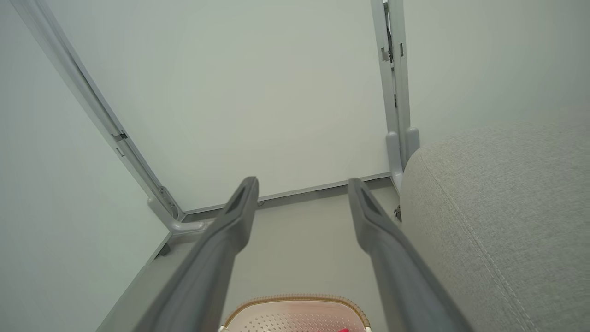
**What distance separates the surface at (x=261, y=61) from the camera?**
0.700m.

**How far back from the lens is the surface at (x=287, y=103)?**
0.756m.

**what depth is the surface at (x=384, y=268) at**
0.072m.

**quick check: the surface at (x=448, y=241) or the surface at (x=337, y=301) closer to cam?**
The surface at (x=448, y=241).

